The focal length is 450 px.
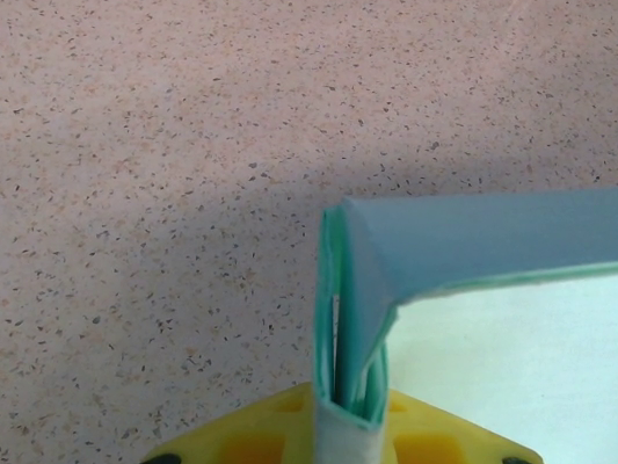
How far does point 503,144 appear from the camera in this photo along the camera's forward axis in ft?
0.900

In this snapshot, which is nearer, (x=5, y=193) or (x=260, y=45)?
(x=5, y=193)

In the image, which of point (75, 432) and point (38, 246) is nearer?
point (75, 432)

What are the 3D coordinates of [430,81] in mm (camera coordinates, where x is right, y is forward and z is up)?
(81, 297, 100)

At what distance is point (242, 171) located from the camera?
0.820 ft

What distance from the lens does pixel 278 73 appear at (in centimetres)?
28.9

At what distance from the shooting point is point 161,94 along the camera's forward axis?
0.896 ft

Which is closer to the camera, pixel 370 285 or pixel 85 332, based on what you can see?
pixel 370 285

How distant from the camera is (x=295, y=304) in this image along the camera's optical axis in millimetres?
214

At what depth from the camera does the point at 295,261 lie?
22.5 centimetres

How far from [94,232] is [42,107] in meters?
0.091

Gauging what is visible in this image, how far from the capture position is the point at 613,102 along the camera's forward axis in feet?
0.990

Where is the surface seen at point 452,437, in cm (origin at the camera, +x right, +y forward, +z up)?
(2.2, 6.6, -3.1)

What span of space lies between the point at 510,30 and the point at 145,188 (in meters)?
0.284

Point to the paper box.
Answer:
(520, 237)

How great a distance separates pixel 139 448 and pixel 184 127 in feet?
0.548

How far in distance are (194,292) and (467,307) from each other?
0.499 ft

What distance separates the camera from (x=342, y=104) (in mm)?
280
